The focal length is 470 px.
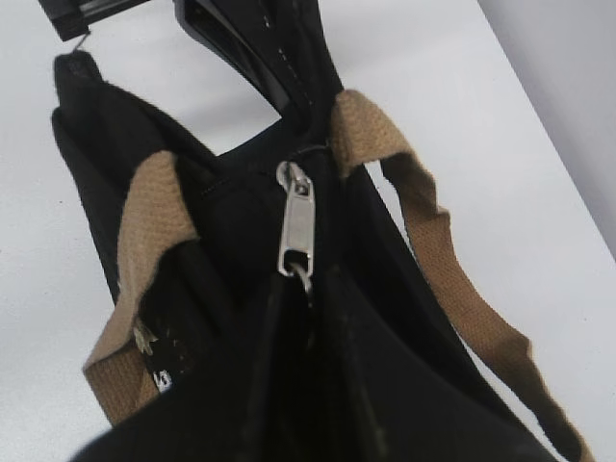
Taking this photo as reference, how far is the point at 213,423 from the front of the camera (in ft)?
0.204

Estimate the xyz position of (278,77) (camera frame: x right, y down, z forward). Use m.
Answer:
(-0.013, -0.057, 0.196)

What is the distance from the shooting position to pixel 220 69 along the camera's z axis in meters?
0.354

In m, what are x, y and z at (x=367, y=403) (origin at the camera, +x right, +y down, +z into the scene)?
(0.008, 0.027, 0.068)

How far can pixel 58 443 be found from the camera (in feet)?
0.880

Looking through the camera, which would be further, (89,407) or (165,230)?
(89,407)

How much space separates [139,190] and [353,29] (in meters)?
0.298

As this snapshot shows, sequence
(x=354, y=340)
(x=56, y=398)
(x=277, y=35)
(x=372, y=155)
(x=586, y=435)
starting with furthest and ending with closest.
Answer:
(x=586, y=435)
(x=56, y=398)
(x=277, y=35)
(x=372, y=155)
(x=354, y=340)

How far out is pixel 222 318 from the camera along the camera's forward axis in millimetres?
132

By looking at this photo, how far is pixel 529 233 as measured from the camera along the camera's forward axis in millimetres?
358

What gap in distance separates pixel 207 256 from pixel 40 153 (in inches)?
9.21

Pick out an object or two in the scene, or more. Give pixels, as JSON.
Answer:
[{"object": "zipper", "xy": [295, 220]}]

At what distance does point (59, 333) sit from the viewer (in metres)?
0.283

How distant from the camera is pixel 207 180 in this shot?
0.442 ft

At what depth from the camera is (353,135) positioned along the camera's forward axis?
154mm

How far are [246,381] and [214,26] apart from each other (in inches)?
7.04

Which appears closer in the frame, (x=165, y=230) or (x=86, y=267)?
(x=165, y=230)

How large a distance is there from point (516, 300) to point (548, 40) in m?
0.223
